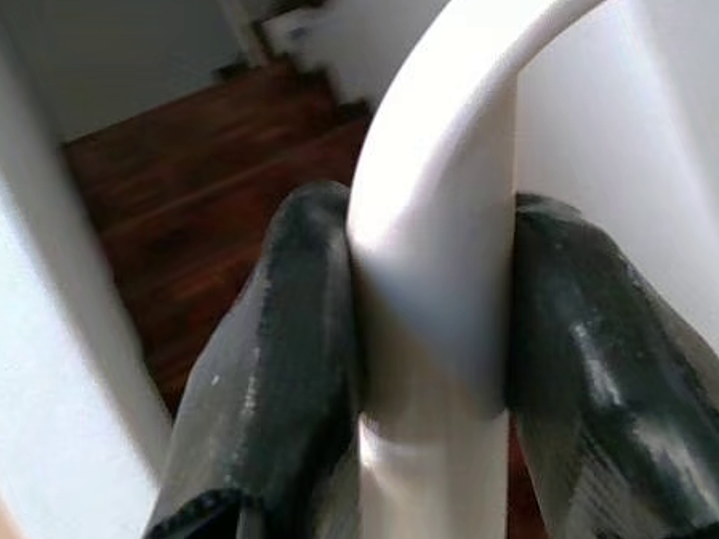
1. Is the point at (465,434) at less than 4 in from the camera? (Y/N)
Y
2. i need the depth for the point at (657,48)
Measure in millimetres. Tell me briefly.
Looking through the camera, the point at (657,48) is about 938 mm away.
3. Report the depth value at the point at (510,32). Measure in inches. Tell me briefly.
From where the picture was taken, the point at (510,32) is about 2.5 in away.
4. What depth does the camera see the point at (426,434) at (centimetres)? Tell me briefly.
In camera coordinates, the point at (426,434) has a depth of 8.6 cm.
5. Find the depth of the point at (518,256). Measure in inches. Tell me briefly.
Measured from the camera, the point at (518,256) is 2.9 in away.
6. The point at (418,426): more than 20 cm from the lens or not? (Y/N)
N
